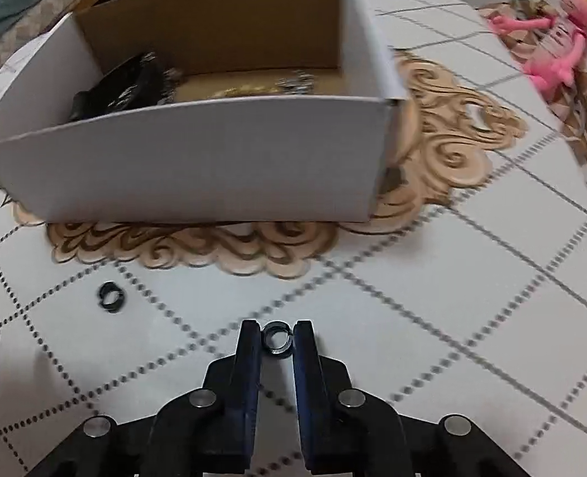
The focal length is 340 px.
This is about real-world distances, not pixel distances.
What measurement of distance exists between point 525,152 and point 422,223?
9.7 centimetres

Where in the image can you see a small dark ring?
[276,348]

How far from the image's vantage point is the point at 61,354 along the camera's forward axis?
5.05 inches

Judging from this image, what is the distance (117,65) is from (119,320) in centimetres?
17.3

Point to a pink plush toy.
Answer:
(558, 30)

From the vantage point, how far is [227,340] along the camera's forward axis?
0.132 meters

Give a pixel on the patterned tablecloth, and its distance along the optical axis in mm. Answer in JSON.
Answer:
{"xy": [472, 309], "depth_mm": 133}

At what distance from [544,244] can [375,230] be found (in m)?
0.095

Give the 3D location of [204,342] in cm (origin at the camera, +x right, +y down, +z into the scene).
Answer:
(-3.6, 4.2, 13.2)

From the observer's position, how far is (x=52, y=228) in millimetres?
161

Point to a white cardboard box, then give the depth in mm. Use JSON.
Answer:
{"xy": [194, 160], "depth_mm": 117}

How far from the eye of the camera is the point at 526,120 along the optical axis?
0.186 meters

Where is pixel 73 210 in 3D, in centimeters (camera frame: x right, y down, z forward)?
(-11.0, -1.5, 14.7)

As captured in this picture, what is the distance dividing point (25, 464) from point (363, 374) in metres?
0.168

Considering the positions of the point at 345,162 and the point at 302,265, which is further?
the point at 302,265

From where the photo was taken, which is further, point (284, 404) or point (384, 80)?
point (284, 404)

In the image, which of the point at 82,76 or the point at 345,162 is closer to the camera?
the point at 345,162

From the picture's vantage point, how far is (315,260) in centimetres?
14.7

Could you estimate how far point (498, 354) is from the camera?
123 mm

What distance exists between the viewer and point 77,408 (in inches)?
4.61

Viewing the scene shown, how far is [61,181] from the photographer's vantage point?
124mm
